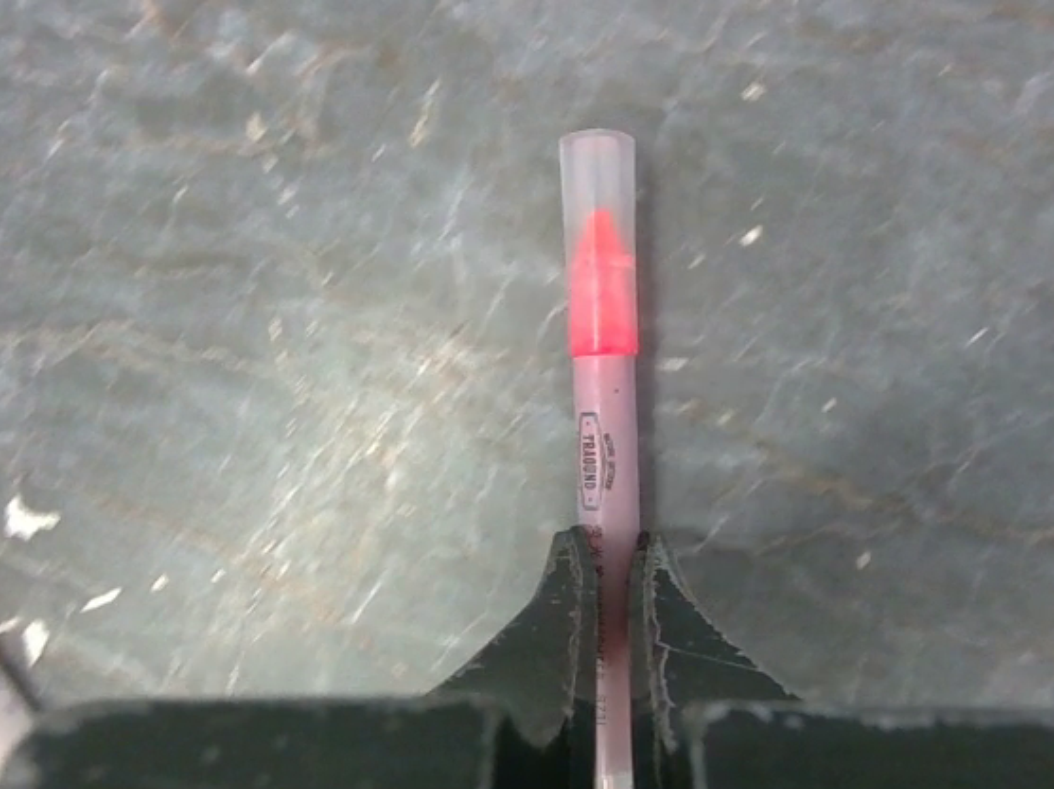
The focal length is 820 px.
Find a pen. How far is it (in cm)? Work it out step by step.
Pixel: (595, 152)
Opposite edges: (577, 520), (638, 517)
Apparent size = √((638 - 577)² + (520 - 517)²) = 61 px
True size ≈ 1.1 cm
Distance = focal length · true size / apparent size = 820 · 1.1 / 61 = 14.8 cm
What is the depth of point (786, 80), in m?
0.148
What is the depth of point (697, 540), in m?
0.154
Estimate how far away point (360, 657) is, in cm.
16.1
